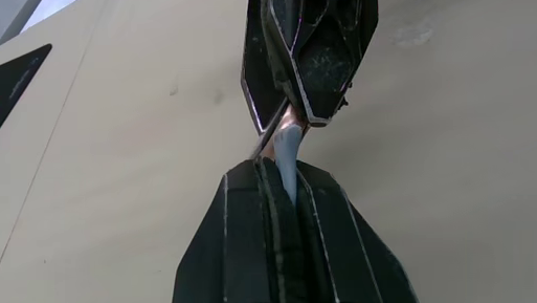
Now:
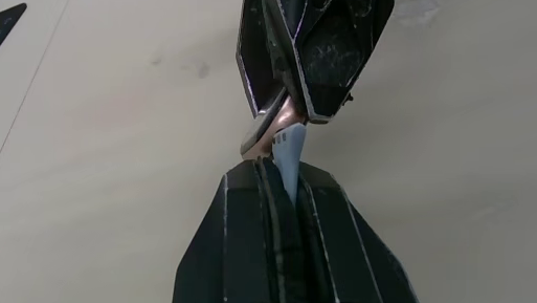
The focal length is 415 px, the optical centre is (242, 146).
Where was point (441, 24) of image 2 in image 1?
[434, 44]
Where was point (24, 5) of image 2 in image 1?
[50, 46]
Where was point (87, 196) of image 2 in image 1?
[114, 219]
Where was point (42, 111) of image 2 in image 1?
[69, 143]
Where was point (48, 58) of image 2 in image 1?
[73, 93]
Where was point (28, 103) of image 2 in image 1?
[56, 136]
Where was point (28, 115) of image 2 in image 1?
[57, 147]
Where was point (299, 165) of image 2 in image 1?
on the gripper
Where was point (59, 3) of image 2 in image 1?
[81, 42]
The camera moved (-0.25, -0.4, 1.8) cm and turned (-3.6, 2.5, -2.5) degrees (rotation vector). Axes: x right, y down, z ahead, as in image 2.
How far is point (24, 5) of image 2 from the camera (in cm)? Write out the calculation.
Match in image 1: (50, 46)
Lens distortion: small
Without the rotation = (50, 46) rotated by (3.6, -2.5, 2.5) degrees = (29, 6)
Disparity in x = 29 - 24 = 5 px, too small to triangulate
Depth: about 52.7 cm
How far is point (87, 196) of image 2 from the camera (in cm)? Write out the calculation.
Match in image 1: (114, 219)
Lens distortion: small
Without the rotation = (114, 219) rotated by (3.6, -2.5, 2.5) degrees = (93, 187)
Disparity in y = 187 - 196 = -9 px, too small to triangulate
Depth: about 26.2 cm
